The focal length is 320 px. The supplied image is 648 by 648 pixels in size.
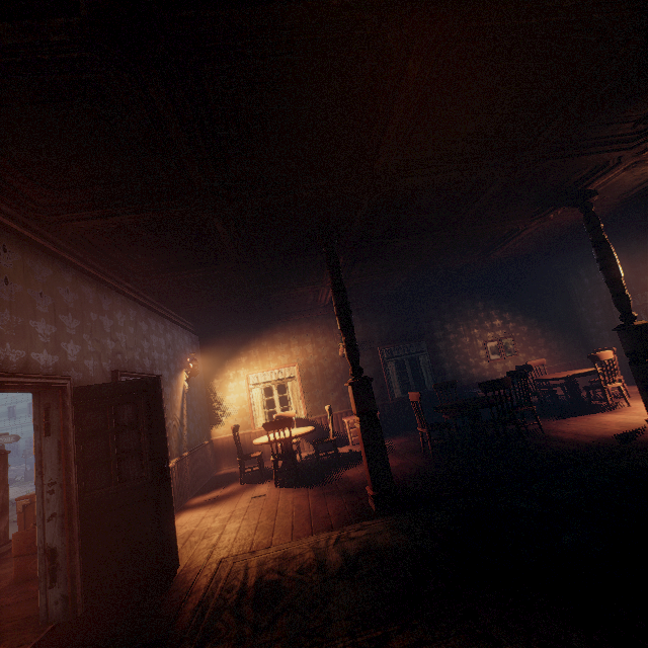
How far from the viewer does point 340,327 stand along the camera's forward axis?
4.71m

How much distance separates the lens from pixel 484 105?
3096 millimetres

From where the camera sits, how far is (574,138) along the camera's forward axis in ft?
12.8

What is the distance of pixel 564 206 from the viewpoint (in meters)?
5.86

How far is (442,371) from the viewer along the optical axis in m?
9.80

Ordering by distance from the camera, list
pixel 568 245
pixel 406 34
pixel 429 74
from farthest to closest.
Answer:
1. pixel 568 245
2. pixel 429 74
3. pixel 406 34

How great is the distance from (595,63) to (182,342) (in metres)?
8.23

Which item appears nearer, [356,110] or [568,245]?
[356,110]

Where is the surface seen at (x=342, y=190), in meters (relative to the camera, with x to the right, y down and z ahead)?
(0.23, -1.65, 4.01)

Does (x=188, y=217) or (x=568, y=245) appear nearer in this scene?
(x=188, y=217)

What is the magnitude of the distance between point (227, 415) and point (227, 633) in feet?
22.6

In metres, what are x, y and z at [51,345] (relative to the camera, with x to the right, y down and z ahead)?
(-2.97, 0.24, 3.53)

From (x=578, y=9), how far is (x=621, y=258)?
906 cm

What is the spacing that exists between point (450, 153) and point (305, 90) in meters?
1.96

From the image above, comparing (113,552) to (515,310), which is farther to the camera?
(515,310)

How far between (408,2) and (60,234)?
13.4 feet

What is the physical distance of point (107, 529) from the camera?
3.46 metres

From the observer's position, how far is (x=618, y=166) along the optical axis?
4.80 m

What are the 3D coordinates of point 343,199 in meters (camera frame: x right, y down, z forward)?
(0.26, -1.61, 4.22)

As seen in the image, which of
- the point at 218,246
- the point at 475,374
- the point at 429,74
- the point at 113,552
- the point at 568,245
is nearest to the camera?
the point at 429,74

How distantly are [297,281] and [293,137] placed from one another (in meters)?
4.12

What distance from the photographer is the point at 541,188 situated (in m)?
5.02

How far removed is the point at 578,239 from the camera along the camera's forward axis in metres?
8.11
